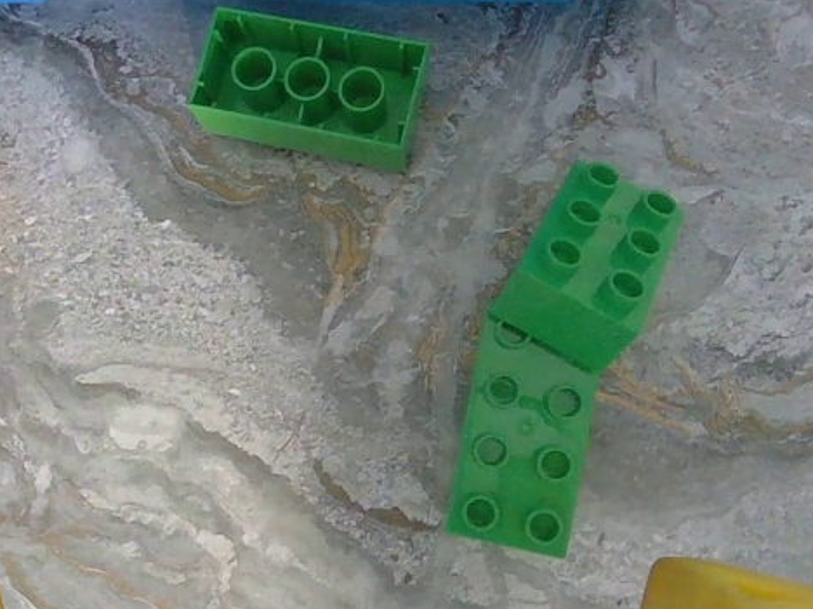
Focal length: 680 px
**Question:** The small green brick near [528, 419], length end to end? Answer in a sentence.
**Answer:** I'd guess 52 mm.

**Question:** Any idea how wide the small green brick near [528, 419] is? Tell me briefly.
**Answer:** The small green brick near [528, 419]: about 31 mm.

